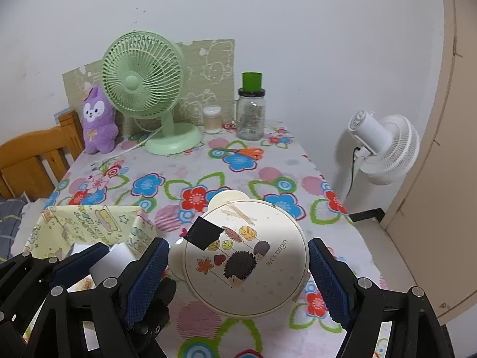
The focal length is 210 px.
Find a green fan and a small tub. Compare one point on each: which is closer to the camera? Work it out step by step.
Green fan: at (146, 92), depth ≈ 37.0 cm
Small tub: at (212, 120), depth ≈ 58.0 cm
Comparison: 37.0 < 58.0
Closer: green fan
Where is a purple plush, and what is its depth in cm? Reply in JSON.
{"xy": [98, 122], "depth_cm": 48.6}
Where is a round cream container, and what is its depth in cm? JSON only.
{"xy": [243, 258], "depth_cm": 10.9}
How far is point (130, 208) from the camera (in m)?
0.235
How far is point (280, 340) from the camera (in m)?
0.195
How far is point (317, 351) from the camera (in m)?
0.176
